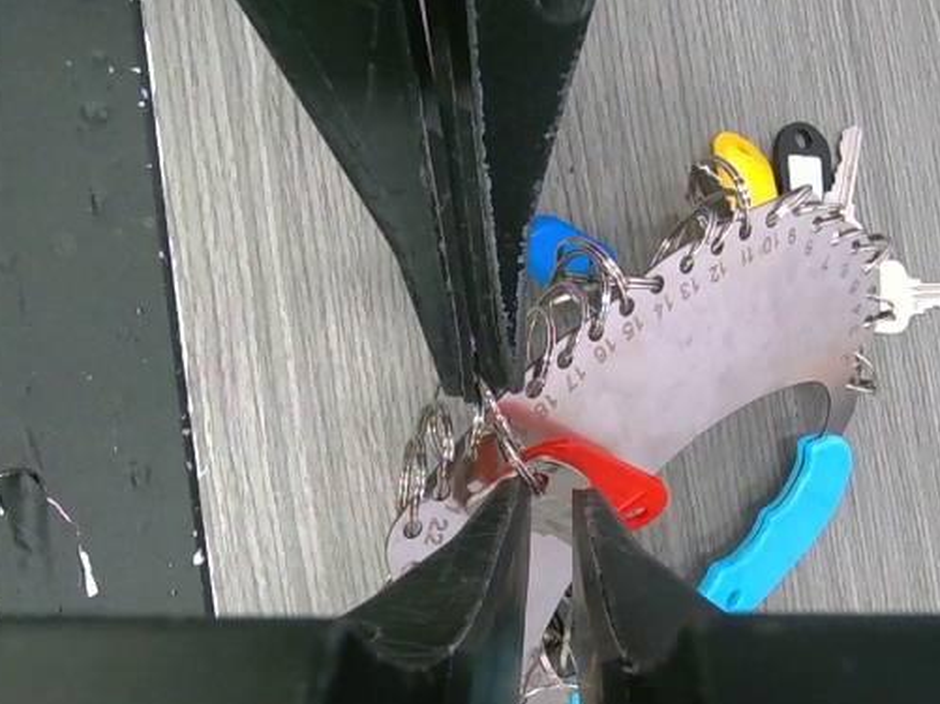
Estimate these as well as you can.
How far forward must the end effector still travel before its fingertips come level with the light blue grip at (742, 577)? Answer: 2.4 cm
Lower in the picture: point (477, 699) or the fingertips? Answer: point (477, 699)
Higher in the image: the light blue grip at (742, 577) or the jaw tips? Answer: the jaw tips
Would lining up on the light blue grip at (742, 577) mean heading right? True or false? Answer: true
